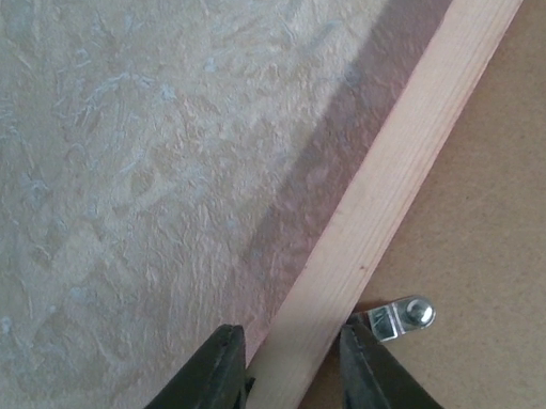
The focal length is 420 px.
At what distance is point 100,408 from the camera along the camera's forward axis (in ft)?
0.40

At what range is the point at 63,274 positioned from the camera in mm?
126

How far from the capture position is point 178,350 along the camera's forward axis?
4.65 inches

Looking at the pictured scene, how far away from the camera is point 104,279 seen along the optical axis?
0.12 metres

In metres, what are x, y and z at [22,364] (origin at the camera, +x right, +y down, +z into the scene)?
(-0.074, 0.048, 0.126)

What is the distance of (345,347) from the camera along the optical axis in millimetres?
85

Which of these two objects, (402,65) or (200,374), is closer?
(200,374)

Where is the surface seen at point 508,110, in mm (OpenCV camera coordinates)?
(61, -24, 105)

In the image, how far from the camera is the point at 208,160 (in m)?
0.12

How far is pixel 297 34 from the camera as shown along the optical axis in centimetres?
11.9

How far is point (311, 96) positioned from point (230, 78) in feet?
0.08

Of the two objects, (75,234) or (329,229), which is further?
(75,234)

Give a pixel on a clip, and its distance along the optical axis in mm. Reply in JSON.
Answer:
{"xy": [403, 317], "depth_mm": 103}

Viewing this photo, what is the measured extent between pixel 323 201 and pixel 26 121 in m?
0.10

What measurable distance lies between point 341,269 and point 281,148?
38 millimetres

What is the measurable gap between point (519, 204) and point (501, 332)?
32 millimetres

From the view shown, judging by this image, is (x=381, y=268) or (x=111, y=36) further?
(x=111, y=36)

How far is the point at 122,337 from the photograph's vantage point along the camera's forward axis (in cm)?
12.1
